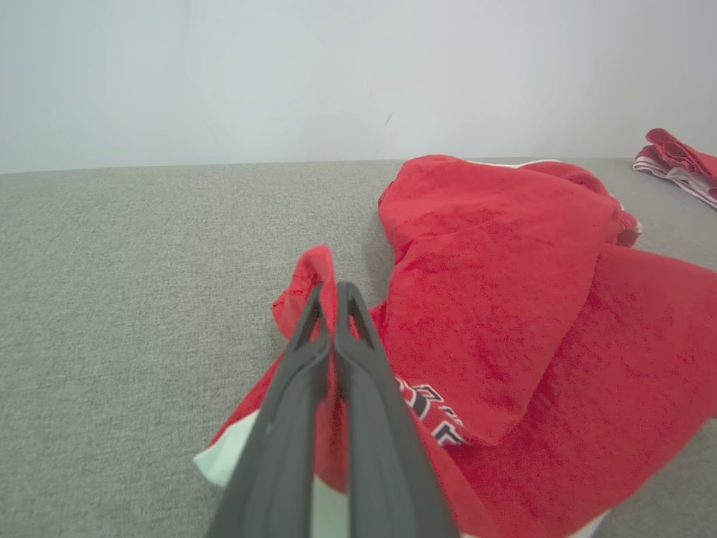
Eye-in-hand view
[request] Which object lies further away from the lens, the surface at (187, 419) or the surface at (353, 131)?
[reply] The surface at (353, 131).
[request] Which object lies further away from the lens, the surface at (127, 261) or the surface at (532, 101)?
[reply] The surface at (532, 101).
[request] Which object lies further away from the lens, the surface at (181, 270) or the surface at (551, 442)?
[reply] The surface at (181, 270).
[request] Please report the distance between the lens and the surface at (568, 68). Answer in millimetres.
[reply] ~602 millimeters.
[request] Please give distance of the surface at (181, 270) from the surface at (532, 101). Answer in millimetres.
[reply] ~624 millimeters.
